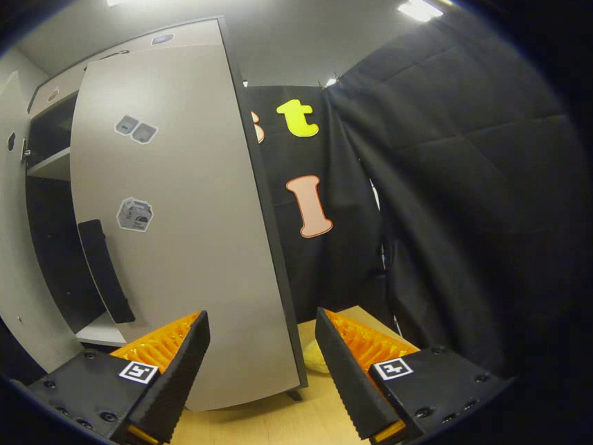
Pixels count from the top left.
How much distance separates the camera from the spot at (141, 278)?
About 23.1 cm
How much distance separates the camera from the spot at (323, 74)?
About 121.7 cm
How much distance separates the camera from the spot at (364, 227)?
About 107.8 cm
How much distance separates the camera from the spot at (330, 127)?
About 114.2 cm
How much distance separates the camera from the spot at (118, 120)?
About 19.9 cm
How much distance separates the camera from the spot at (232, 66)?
About 27.0 cm
